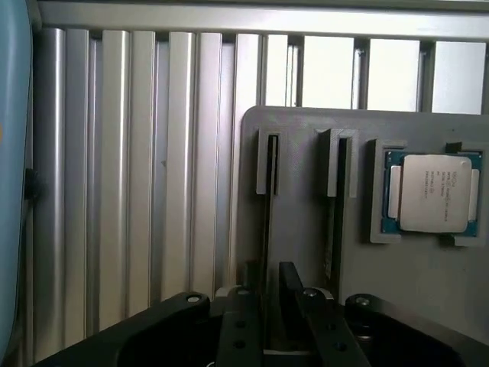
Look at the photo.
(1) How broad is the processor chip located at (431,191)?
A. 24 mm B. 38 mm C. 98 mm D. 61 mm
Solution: B. 38 mm
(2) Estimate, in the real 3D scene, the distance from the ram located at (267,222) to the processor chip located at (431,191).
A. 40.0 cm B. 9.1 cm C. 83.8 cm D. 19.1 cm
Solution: B. 9.1 cm
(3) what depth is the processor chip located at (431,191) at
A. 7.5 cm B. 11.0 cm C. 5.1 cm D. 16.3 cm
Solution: D. 16.3 cm
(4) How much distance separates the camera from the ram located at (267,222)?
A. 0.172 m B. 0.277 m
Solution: A. 0.172 m
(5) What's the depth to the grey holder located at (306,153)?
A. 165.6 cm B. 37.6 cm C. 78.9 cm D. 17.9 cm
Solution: D. 17.9 cm
